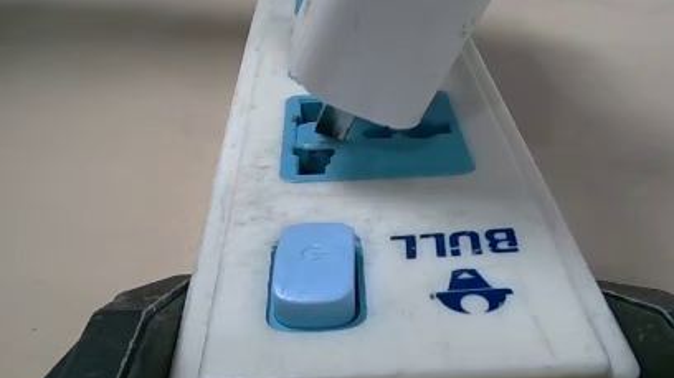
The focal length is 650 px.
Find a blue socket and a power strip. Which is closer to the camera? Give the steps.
Blue socket: pixel (377, 144), depth ~ 11.2 cm
Power strip: pixel (393, 288), depth ~ 8.4 cm
Compare the depths: 8.4 < 11.2
Closer: power strip
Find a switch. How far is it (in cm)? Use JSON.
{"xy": [314, 276], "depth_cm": 8.1}
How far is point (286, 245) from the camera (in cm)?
8.6
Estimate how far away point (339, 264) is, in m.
0.082
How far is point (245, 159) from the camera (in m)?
0.111
